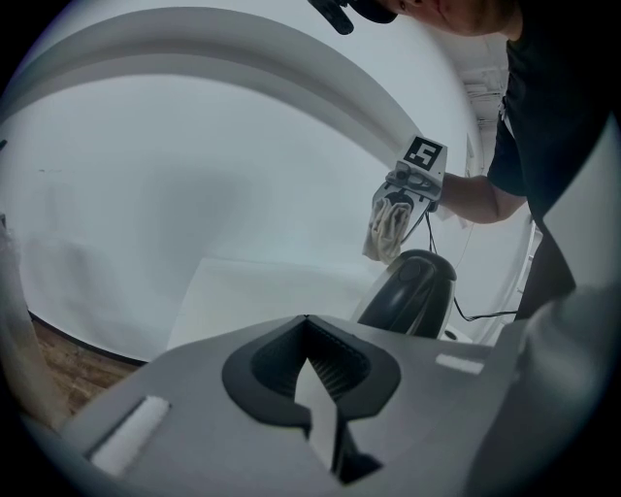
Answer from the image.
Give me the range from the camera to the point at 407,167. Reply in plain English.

That's 8.0 in.

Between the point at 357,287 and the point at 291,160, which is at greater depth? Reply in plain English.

Looks like the point at 357,287.

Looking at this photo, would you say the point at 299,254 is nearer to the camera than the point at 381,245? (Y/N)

N

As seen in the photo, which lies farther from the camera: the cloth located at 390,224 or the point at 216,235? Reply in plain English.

The point at 216,235, I'd say.

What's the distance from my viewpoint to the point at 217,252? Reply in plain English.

Roughly 16.7 in.

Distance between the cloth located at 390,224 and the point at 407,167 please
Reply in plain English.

Around 4.6 in.

